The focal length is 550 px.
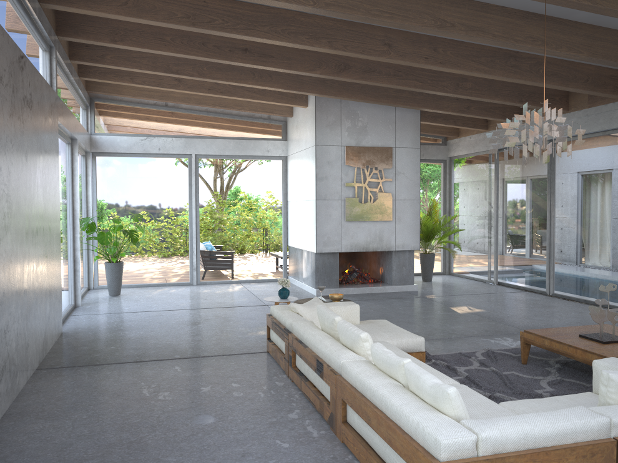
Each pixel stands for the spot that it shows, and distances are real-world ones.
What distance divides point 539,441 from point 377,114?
809cm

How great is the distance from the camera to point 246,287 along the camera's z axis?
10922mm

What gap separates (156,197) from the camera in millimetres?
11151

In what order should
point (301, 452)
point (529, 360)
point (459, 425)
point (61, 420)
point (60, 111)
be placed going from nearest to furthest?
point (459, 425), point (301, 452), point (61, 420), point (529, 360), point (60, 111)

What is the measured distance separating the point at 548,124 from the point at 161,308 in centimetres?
631

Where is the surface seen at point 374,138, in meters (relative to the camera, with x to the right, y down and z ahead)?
(1.19, -1.69, 10.10)

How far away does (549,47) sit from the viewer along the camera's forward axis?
6.20 metres

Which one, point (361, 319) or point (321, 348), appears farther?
point (361, 319)

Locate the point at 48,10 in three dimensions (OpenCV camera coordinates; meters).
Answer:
(-3.05, -2.58, 6.45)

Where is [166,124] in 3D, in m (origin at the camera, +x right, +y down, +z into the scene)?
(-2.88, -2.16, 11.14)

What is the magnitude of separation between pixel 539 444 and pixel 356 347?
1.57 metres

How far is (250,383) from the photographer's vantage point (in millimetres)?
4950

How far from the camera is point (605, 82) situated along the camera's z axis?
787cm

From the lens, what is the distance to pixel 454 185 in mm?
12690

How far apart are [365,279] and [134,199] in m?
4.85

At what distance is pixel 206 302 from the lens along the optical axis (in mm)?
9261

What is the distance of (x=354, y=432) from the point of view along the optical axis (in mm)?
3515

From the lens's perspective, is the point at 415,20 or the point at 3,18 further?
the point at 415,20

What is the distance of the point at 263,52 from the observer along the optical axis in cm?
767

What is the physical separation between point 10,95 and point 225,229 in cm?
713

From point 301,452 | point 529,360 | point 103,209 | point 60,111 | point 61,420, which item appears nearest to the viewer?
point 301,452

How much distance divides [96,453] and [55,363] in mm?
2395

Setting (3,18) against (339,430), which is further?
(3,18)
